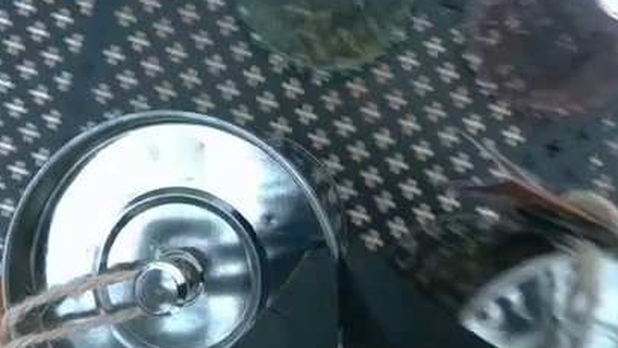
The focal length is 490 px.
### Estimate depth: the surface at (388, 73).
About 19.4 centimeters

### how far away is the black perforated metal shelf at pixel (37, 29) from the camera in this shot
About 19.2 centimeters

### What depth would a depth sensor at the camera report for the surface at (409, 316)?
About 7.1 centimeters

